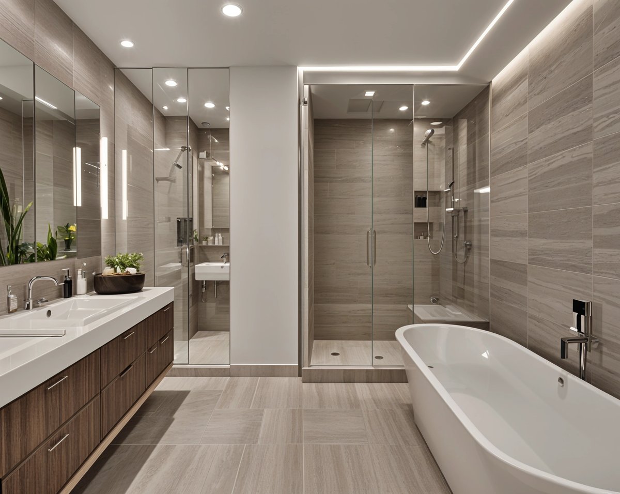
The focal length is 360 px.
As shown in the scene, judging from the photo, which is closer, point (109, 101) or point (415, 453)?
point (415, 453)

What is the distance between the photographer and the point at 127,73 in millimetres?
3348

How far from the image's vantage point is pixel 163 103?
3402 mm

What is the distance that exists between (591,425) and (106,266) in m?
3.40

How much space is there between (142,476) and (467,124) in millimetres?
3707

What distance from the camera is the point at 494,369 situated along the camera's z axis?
2.66 metres

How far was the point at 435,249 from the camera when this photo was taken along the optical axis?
3.35 m

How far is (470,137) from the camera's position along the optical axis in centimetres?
336

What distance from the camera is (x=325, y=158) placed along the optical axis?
423 cm

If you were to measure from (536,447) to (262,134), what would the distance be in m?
3.05

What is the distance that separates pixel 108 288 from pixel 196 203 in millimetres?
1177

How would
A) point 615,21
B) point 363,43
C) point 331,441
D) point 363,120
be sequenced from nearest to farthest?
point 615,21 → point 331,441 → point 363,43 → point 363,120

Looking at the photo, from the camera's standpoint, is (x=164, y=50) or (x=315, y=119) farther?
(x=315, y=119)

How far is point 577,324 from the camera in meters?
2.02

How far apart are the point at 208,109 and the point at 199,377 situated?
8.29 feet

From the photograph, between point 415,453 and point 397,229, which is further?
point 397,229

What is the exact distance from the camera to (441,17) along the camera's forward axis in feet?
8.27

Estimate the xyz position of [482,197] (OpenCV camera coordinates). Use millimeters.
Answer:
(1569, -453, 3273)

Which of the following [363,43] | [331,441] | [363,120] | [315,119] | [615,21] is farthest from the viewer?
[315,119]

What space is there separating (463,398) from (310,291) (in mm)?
1564

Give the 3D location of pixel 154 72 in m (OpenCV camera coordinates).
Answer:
(-1.44, -1.62, 3.34)

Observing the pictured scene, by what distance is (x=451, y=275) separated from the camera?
3369 millimetres

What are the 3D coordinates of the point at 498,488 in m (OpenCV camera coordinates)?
(0.69, 0.88, 1.31)
